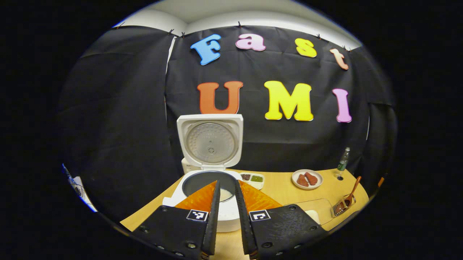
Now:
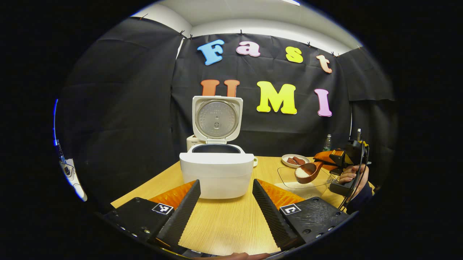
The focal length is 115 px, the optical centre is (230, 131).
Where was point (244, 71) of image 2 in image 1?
[248, 69]
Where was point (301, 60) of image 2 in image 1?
[314, 53]
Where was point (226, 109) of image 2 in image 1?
[221, 132]
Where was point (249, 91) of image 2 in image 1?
[255, 95]
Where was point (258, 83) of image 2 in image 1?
[266, 84]
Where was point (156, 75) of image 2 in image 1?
[145, 84]
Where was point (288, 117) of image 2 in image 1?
[302, 124]
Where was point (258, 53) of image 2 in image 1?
[263, 47]
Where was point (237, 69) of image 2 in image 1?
[239, 67]
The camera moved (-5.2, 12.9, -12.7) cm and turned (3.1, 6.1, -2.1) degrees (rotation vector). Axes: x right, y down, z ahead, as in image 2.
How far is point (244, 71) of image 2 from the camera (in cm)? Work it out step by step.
In image 1: (248, 69)
Lens distortion: too large to triangulate
Estimated depth ≈ 80.9 cm
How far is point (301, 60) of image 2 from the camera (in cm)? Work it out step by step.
In image 1: (314, 53)
Lens distortion: too large to triangulate
Estimated depth ≈ 69.7 cm
